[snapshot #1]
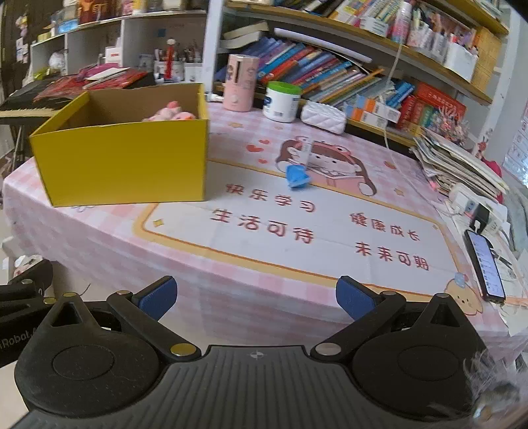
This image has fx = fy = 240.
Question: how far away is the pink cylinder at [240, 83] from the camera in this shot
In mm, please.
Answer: ~598 millimetres

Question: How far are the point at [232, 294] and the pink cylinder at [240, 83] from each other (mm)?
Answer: ~561 millimetres

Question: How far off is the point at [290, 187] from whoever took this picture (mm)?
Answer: ~402 millimetres

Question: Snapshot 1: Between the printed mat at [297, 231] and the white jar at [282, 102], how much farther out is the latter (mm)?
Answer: ~273 millimetres

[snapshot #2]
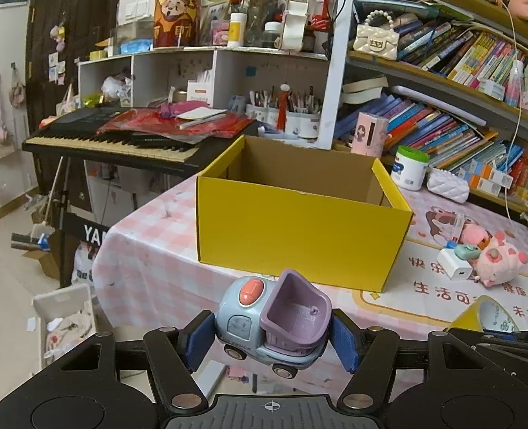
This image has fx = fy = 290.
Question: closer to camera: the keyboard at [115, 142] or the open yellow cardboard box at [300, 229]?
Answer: the open yellow cardboard box

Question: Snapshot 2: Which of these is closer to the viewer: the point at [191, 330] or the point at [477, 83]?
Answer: the point at [191, 330]

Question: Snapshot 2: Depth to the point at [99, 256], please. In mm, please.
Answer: ~446 millimetres

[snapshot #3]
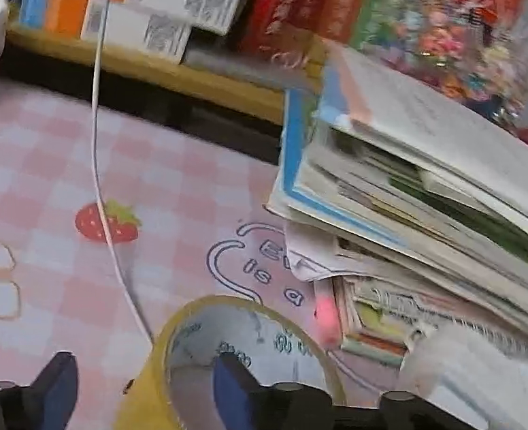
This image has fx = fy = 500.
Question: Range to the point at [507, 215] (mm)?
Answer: ~235 millimetres

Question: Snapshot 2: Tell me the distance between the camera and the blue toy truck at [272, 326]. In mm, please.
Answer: ~115 millimetres

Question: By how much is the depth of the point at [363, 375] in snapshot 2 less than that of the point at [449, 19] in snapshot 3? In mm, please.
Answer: 348 millimetres

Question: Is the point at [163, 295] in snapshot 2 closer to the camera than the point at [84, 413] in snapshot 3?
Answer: no

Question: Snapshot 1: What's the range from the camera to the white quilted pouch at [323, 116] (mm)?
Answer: ~619 millimetres

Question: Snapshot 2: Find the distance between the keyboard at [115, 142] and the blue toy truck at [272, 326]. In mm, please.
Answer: ~864 millimetres

